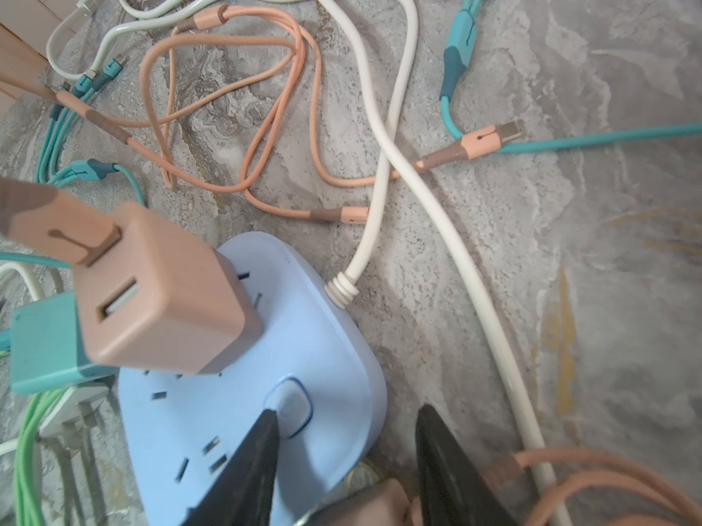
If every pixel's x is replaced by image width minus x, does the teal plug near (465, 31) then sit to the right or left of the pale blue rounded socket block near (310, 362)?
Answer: Left.
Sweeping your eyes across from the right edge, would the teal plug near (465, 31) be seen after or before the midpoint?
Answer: Before.
